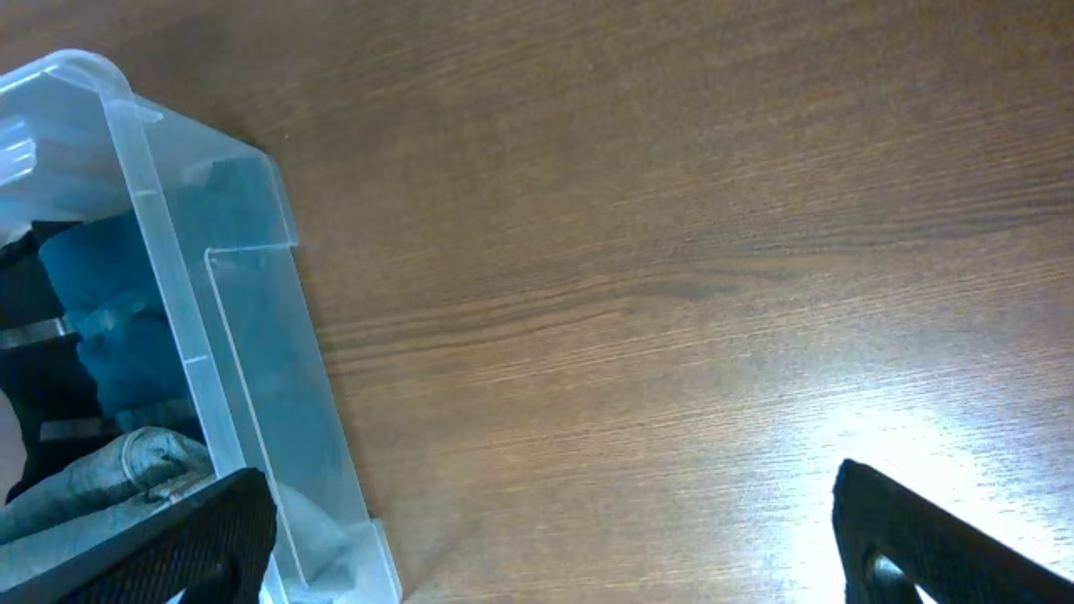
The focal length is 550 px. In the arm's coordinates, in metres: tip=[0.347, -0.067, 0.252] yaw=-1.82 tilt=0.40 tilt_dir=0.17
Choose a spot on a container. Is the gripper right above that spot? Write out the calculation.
Container: at (69, 161)
Going straight down, the gripper lands at: (602, 328)
Gap right in the image ≈ -0.308 m
Gap up in the image ≈ 0.100 m
Image right, in the arm's axes = (cos(yaw), sin(yaw)) = (cos(-1.82), sin(-1.82)) = (-0.247, -0.969)
Image up, in the arm's axes = (-sin(yaw), cos(yaw)) = (0.969, -0.247)
Move = gap right × image right + gap up × image up = -0.308 × (-0.247, -0.969) + 0.100 × (0.969, -0.247) = (0.173, 0.274) m
Goal = tip + move = (0.347, -0.067) + (0.173, 0.274) = (0.520, 0.207) m
Distance to move = √(0.173² + 0.274²) = 0.324 m
Lined up (within 0.02 m)? 0.324 ≥ 0.02, so no
